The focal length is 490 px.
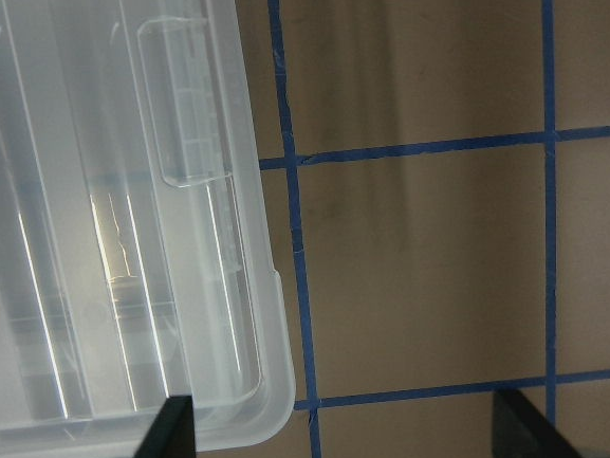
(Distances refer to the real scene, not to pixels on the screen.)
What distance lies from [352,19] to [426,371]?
1.098ft

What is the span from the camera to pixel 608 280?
18.45 inches

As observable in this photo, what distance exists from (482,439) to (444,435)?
3.9cm

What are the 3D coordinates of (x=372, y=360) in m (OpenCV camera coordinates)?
(0.066, 0.128, 0.479)

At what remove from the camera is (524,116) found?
0.439 m

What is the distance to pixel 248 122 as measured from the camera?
0.902 feet

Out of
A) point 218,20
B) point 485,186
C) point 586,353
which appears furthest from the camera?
point 586,353

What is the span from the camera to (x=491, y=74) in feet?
1.417

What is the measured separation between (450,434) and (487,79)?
0.344 m

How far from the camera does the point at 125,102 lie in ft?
1.213

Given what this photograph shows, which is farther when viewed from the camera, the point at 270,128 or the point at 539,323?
the point at 539,323

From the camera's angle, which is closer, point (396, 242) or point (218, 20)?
point (218, 20)

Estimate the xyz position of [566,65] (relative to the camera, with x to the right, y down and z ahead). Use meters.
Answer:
(0.230, -0.144, 0.431)

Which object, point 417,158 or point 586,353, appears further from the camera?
point 586,353

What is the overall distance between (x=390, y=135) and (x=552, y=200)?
0.162 m

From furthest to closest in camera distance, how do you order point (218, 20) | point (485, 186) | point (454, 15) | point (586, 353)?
point (586, 353)
point (485, 186)
point (454, 15)
point (218, 20)

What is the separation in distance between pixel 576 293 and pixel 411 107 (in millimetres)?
239

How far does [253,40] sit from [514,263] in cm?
31.3

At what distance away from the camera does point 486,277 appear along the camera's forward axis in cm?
46.6

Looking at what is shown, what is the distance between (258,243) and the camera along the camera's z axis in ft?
0.905

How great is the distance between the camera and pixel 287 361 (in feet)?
0.998

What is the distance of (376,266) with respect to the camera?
0.462 metres

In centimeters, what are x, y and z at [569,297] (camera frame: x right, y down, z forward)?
(25.3, 6.6, 47.1)
